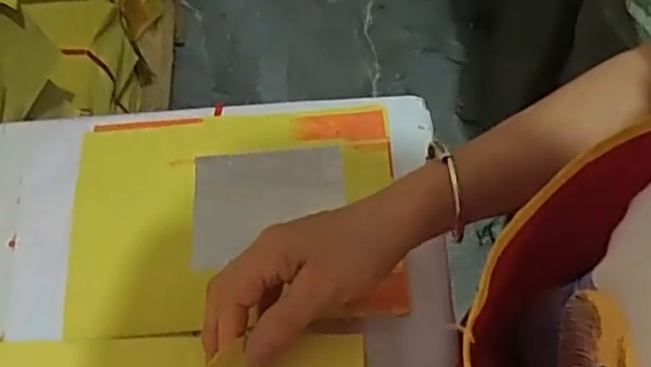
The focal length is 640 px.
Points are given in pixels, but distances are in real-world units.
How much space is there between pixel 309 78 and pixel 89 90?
0.670m

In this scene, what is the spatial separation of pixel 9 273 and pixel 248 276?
0.210 metres

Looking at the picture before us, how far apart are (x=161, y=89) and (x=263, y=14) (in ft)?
1.282

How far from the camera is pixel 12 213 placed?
468 mm

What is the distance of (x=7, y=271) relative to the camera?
1.467 feet

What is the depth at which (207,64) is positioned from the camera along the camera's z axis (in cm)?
164.9

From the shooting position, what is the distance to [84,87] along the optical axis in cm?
110.0

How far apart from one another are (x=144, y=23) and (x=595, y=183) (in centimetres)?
142.1

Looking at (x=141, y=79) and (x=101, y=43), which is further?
(x=141, y=79)

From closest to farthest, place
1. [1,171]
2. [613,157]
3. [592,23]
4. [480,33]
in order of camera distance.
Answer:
[613,157]
[1,171]
[592,23]
[480,33]

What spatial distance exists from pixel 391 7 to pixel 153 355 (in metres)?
1.432

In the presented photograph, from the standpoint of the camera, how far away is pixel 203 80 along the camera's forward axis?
5.346ft

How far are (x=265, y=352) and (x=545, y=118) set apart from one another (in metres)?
0.192

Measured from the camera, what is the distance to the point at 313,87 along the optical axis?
5.470 ft

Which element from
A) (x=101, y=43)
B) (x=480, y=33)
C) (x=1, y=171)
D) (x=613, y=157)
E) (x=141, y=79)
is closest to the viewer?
(x=613, y=157)

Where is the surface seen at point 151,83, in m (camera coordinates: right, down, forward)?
(-0.390, -0.224, 1.441)

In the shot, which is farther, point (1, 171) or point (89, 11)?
point (89, 11)

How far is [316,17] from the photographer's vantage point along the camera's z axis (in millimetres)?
1682

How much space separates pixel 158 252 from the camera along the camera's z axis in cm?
44.2

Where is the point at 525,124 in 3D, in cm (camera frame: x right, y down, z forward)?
(10.9, -3.2, 34.8)

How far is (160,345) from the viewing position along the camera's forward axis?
1.169 ft

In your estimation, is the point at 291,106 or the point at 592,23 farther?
the point at 592,23

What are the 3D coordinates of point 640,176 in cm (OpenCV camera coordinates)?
(10.9, -0.2, 22.2)
